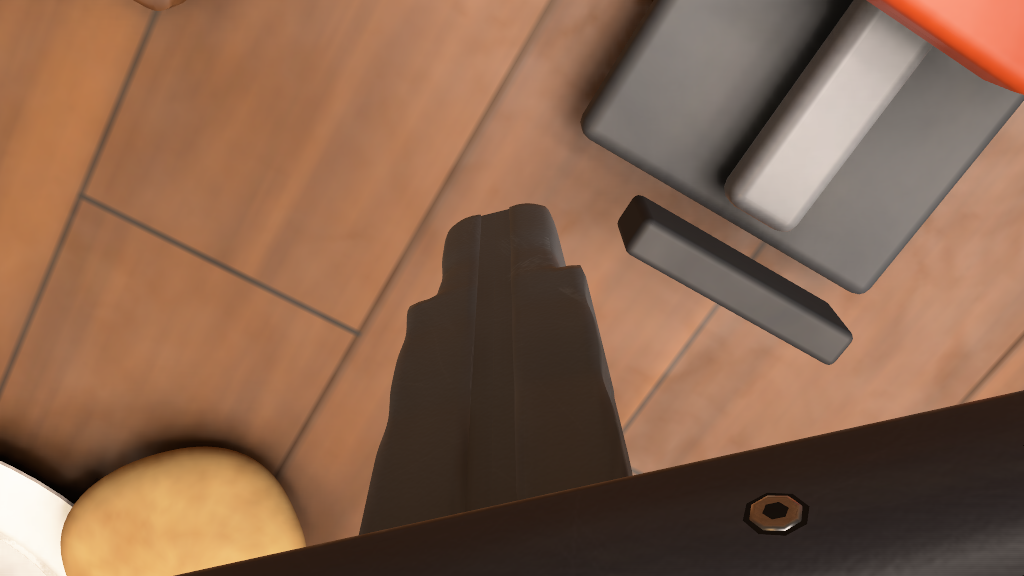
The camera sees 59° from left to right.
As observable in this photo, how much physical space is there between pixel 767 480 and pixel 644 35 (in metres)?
0.278

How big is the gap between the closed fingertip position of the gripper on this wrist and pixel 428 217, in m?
0.199

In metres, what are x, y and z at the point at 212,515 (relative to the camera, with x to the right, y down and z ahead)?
(-0.133, 0.101, 0.398)

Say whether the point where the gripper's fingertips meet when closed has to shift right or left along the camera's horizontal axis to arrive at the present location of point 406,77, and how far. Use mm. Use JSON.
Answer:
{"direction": "left", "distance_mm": 42}

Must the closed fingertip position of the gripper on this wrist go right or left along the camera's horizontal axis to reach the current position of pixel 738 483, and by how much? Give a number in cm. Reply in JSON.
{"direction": "right", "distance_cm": 1.8}

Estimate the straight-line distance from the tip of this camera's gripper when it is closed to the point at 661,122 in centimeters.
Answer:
17.2

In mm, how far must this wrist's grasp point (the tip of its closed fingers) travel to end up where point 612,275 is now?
211

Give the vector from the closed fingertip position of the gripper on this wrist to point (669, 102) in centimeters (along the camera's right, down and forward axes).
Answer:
(5.9, -6.4, 14.9)

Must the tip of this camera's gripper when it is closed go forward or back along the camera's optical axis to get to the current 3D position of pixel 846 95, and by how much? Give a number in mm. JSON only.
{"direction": "forward", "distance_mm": 124}

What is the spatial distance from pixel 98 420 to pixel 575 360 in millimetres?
367

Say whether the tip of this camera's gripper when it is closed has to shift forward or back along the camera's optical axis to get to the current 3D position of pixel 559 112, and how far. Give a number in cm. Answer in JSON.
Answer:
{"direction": "forward", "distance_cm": 17.7}

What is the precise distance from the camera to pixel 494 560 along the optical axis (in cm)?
7.0

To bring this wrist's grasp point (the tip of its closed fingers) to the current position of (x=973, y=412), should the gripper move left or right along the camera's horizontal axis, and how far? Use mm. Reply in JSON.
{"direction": "right", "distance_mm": 37}

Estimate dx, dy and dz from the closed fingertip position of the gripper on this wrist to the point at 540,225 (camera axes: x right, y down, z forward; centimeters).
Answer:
(0.6, -0.7, -1.9)

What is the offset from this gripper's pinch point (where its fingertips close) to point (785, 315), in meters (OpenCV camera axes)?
(0.096, 0.015, 0.128)

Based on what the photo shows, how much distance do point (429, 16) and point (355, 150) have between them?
0.062 m

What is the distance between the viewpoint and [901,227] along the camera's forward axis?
0.356 metres

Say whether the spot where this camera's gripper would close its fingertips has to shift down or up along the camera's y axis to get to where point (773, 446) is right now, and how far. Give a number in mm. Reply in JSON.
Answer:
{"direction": "down", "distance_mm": 18}

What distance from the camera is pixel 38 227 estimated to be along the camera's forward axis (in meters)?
0.380

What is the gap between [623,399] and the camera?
1.371 ft
